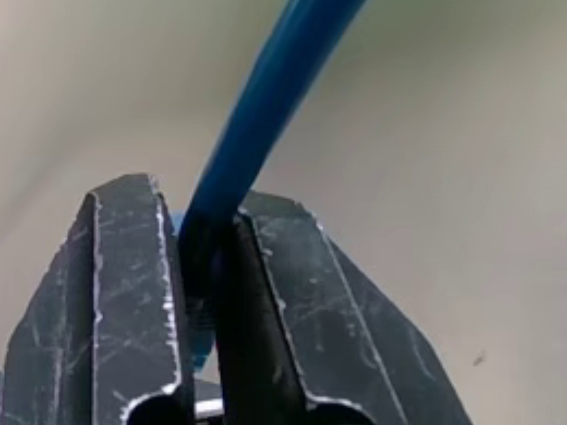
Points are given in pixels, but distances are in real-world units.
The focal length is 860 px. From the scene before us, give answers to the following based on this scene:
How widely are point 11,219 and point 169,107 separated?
6.7 centimetres

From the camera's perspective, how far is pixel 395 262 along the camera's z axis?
19.1 centimetres

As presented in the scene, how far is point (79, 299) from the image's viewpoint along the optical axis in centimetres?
7.4

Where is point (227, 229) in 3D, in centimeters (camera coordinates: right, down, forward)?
(-0.6, 0.2, 8.7)

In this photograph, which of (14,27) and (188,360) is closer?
(188,360)

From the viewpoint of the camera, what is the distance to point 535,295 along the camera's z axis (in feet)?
0.57

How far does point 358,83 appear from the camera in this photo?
8.62 inches

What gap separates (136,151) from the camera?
253 mm

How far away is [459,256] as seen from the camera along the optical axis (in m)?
0.18

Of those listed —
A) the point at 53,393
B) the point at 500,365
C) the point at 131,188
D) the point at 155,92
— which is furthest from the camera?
the point at 155,92

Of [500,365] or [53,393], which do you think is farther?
[500,365]

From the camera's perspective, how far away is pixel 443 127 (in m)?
0.20

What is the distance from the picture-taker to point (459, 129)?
0.647 ft

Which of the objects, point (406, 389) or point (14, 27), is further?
point (14, 27)

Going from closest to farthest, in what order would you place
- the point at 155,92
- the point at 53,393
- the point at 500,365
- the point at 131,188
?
the point at 53,393 < the point at 131,188 < the point at 500,365 < the point at 155,92

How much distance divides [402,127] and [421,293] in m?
0.04

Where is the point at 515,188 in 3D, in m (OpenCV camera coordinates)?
(0.046, -0.005, 0.185)

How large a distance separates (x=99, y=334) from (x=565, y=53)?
150mm

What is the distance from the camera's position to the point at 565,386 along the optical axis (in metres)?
0.16

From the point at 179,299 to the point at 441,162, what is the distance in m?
0.13

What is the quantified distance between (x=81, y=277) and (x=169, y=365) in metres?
0.02

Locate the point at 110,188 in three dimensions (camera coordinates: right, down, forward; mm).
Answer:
(-19, -3, 91)
